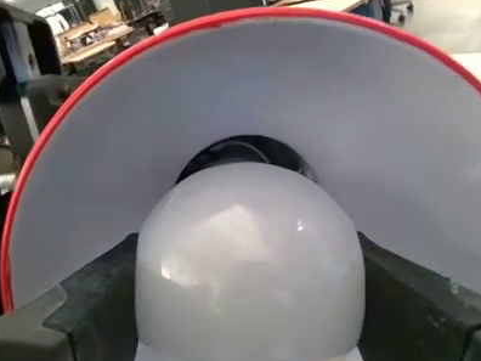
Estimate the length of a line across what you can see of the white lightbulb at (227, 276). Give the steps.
Actual size ~ 4.9 cm
Edge pixels: (136, 276), (363, 276)
Size in the image = 363 - 136 = 227 px
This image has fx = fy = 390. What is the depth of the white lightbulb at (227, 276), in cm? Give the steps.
Depth = focal length * actual size / size in the image = 390 * 4.9 / 227 = 8.4 cm
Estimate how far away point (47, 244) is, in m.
0.100
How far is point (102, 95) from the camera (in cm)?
8.8
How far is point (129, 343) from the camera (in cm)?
8.3
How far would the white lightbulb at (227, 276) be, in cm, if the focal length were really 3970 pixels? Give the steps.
Depth = focal length * actual size / size in the image = 3970 * 4.9 / 227 = 85.7 cm
